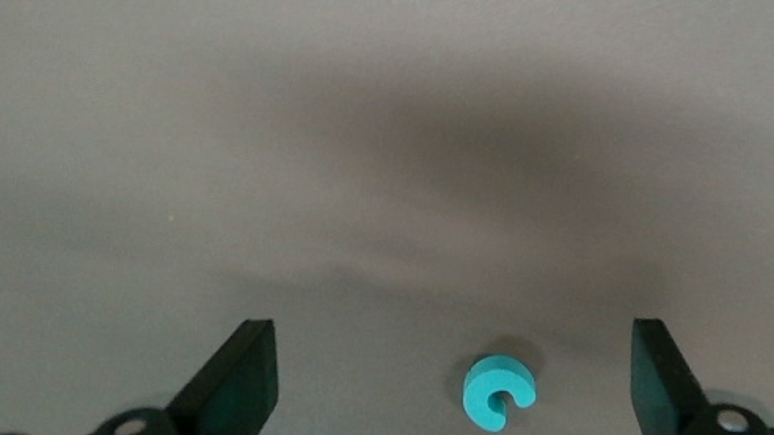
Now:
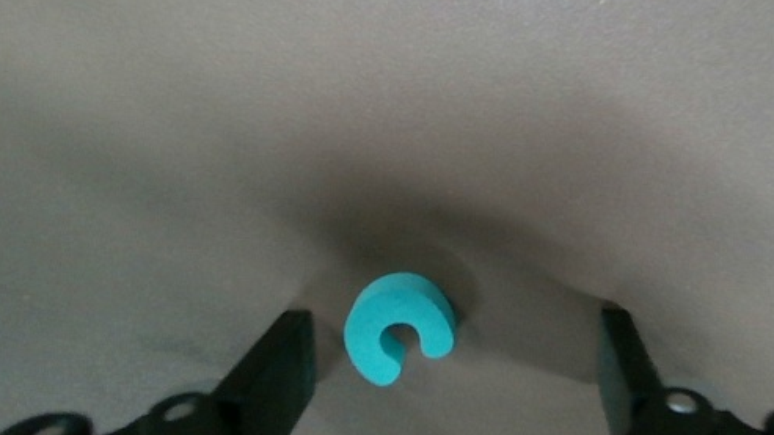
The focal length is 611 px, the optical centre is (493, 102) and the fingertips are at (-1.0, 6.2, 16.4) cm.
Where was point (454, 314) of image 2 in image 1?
[531, 374]
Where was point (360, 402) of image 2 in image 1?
out of view
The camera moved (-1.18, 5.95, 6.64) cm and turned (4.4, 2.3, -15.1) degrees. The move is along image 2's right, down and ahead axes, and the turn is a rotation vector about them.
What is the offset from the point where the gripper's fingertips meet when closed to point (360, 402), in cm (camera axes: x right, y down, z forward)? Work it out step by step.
In image 1: out of view, so can't triangulate
Depth by eye ≈ 14.8 cm
Right of the camera = (x - centre x) · depth / focal length = (360 - 493) · 14.8 / 611 = -3.2 cm
Down from the camera = (y - centre y) · depth / focal length = (402 - 102) · 14.8 / 611 = 7.3 cm
From the fingertips = (right, down, depth) - fingertips = (-3.2, 7.3, 14.8) - (-1.0, 6.2, 16.4) = (-2.2, 1.1, -1.6) cm
Between the fingers? maybe
